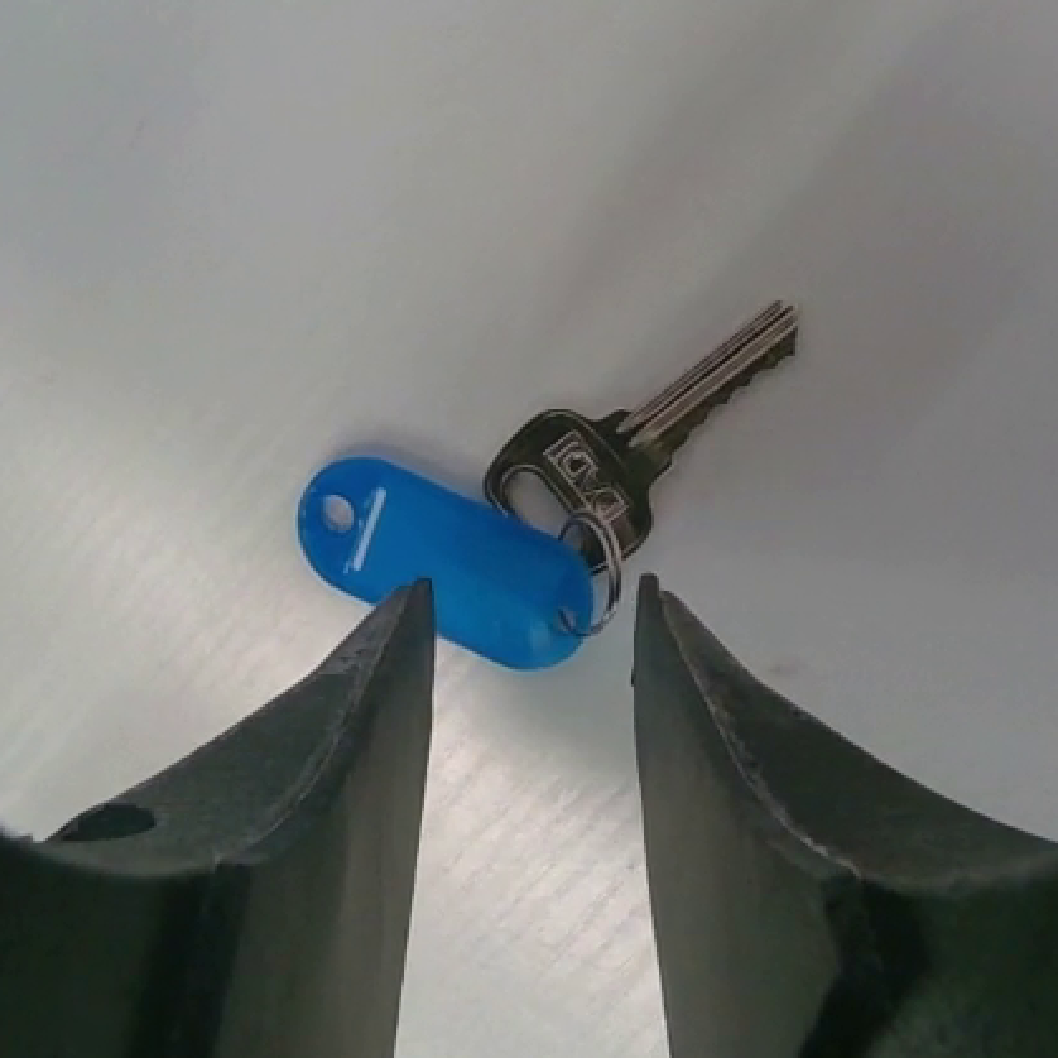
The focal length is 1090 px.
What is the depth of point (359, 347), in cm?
17.2
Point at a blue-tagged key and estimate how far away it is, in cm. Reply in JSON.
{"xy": [387, 529], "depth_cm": 16.9}
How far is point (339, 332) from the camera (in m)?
0.17
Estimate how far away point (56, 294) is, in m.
0.18
